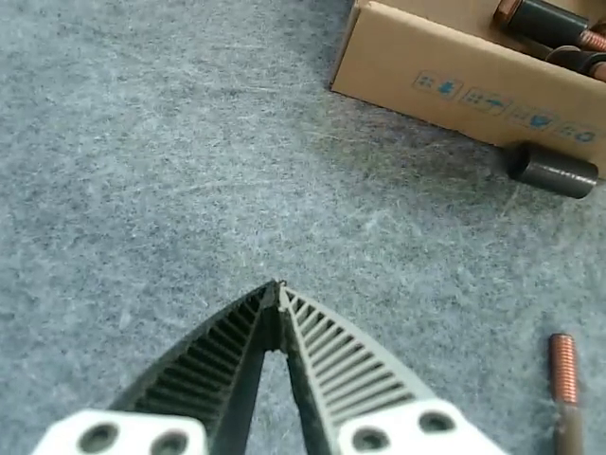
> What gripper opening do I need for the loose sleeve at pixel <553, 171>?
About 1.7 centimetres across.
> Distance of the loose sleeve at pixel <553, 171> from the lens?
Close to 19.2 centimetres.
